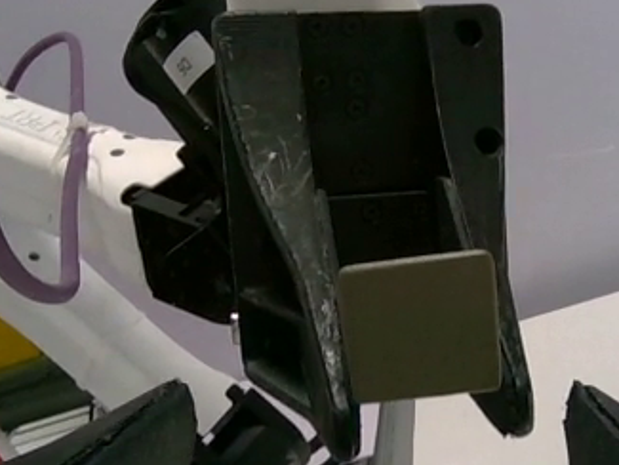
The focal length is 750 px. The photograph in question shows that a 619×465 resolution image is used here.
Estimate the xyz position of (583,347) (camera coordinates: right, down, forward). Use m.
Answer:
(0.249, 0.104, 0.649)

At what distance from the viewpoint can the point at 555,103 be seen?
2.257ft

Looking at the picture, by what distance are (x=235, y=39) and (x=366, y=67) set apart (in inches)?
1.51

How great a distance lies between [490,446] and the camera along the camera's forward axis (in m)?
0.584

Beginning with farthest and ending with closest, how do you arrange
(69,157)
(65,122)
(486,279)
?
(65,122), (69,157), (486,279)

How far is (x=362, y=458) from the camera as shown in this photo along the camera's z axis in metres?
0.633

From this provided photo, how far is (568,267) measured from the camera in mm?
747

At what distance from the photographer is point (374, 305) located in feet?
0.457

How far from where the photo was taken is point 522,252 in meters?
0.749

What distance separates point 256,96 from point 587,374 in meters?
0.506

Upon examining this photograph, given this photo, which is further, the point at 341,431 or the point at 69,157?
the point at 69,157

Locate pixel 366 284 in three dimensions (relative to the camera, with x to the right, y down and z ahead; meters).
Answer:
(0.011, 0.010, 0.138)

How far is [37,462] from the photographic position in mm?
104

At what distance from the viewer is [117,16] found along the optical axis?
2.353 feet

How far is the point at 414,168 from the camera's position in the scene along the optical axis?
8.75 inches

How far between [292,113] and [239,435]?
330mm

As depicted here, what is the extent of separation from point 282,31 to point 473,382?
0.369 feet

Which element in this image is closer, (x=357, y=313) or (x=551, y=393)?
(x=357, y=313)

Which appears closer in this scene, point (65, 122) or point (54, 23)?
point (65, 122)

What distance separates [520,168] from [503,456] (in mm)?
287

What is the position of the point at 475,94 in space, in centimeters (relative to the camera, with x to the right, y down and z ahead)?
(4.5, -3.7, 20.2)

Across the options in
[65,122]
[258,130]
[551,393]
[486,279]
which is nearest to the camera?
[486,279]

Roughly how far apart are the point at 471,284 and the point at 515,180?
613 millimetres
